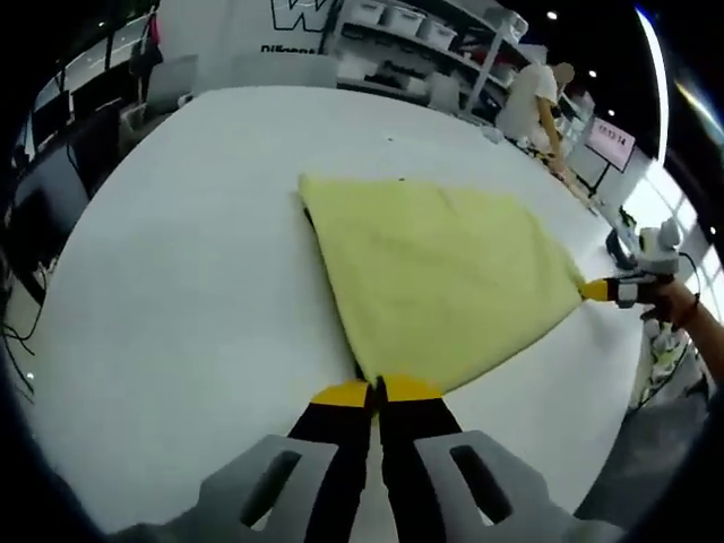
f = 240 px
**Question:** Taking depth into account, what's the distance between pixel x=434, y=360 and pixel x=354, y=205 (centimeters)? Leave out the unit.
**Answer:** 15.2

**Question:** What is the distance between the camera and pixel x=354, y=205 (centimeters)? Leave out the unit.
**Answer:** 21.9

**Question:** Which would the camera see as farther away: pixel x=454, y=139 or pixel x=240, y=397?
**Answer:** pixel x=454, y=139

